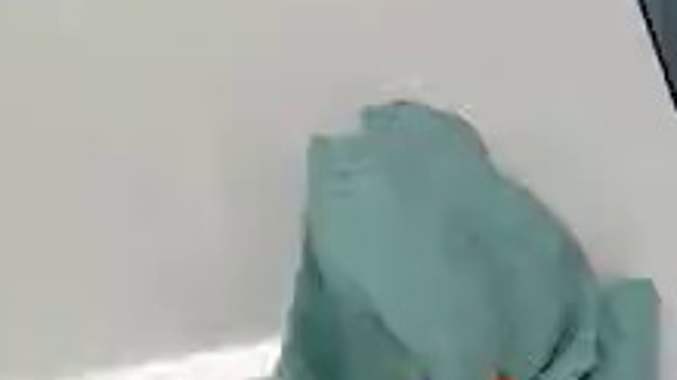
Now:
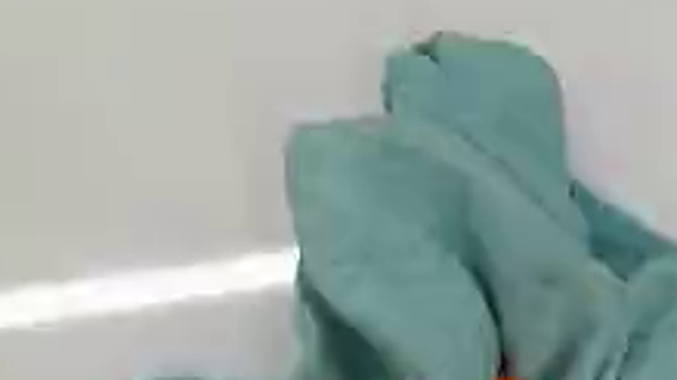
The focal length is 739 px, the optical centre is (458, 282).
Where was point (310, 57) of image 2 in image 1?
[221, 300]
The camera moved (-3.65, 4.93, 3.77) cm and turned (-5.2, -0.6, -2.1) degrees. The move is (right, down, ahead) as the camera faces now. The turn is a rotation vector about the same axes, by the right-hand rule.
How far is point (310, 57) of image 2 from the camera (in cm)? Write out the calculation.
In image 1: (221, 300)
Lens distortion: small
With the camera's turn undone = (221, 300) rotated by (5.2, 0.6, 2.1) degrees = (230, 224)
Parallax in y = 224 - 57 = 167 px
Pixels from centre = 224 - 282 = -58 px
Depth = (focal length * move down - pixels from centre * move ahead) / parallax = (739 * 4.93 - (-58) * 3.77) / 167 = (3643.27 - (-218.66)) / 167 = 3861.93 / 167 = 23.1 cm
